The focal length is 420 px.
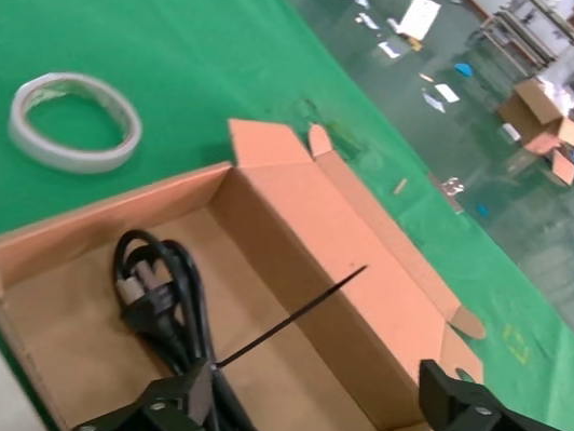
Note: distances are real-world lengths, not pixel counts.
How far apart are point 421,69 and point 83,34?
12.471 ft

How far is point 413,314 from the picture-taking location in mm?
399

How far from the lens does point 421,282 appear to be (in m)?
0.47

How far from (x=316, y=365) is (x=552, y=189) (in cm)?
456.0

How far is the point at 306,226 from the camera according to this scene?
0.35 m

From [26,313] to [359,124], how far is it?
48.8cm

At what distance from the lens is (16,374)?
0.22m

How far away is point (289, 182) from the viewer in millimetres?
388

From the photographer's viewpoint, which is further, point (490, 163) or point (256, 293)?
point (490, 163)

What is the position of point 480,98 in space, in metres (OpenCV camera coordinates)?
(1.983, -1.194, 4.251)

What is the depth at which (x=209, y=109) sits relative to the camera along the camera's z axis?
44.2cm

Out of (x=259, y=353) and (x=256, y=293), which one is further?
(x=256, y=293)

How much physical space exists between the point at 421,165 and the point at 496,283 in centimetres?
20.2

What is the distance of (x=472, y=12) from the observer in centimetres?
663.8

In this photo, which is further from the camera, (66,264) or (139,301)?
(66,264)

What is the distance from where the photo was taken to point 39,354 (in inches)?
9.14

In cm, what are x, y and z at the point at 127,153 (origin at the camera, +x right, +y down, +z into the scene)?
(-12.5, -4.8, 33.2)

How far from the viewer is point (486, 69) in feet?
16.71

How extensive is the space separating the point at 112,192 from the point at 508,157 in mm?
4133

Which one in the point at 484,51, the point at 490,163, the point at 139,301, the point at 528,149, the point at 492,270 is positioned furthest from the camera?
the point at 484,51

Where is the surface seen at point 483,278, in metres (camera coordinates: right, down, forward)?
(0.261, 0.083, 0.558)

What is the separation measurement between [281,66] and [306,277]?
361 millimetres

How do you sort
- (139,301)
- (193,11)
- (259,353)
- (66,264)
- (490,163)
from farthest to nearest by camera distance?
1. (490,163)
2. (193,11)
3. (259,353)
4. (66,264)
5. (139,301)
